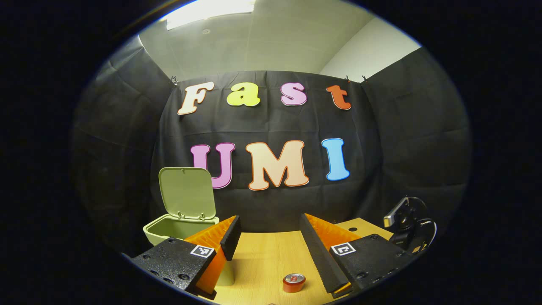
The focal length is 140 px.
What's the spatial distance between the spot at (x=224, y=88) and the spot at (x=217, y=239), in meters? 1.004 m.
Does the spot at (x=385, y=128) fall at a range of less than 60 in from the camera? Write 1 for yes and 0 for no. 1
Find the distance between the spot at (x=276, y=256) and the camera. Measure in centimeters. 42.7 cm.
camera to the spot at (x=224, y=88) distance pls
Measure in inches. 32.5 in.
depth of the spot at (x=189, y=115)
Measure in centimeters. 77.5 cm.
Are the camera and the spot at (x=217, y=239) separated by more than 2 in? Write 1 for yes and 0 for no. 1
